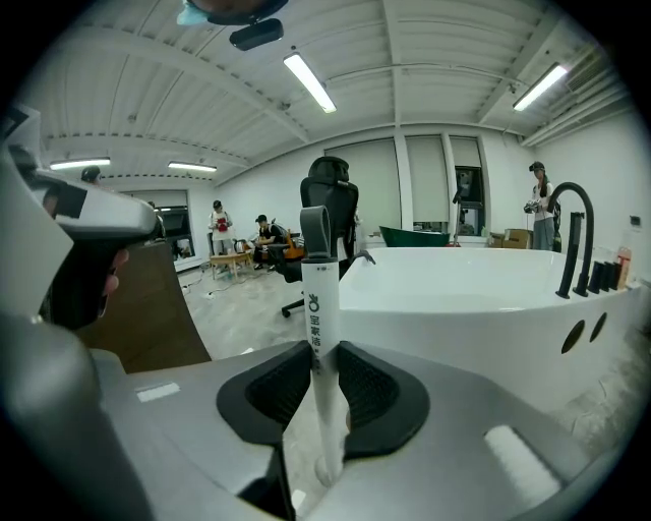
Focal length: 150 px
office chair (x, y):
(342, 196)
